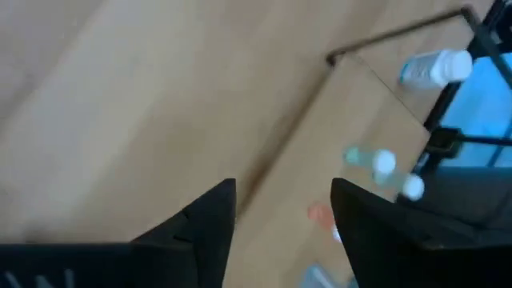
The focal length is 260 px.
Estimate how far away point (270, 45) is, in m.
0.336
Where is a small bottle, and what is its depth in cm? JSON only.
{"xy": [378, 160], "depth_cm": 28.7}
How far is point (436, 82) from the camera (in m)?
0.367
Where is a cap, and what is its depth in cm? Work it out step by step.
Position in the image: (413, 189)
Opposite edges: (409, 199), (417, 176)
Size in pixels = sqrt((417 - 409)^2 + (199 - 176)^2) = 24 px
Real size: about 3.0 cm
Distance = focal length * real size / size in pixels = 260 * 3.0 / 24 = 32.5 cm
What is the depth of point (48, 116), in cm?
26.0
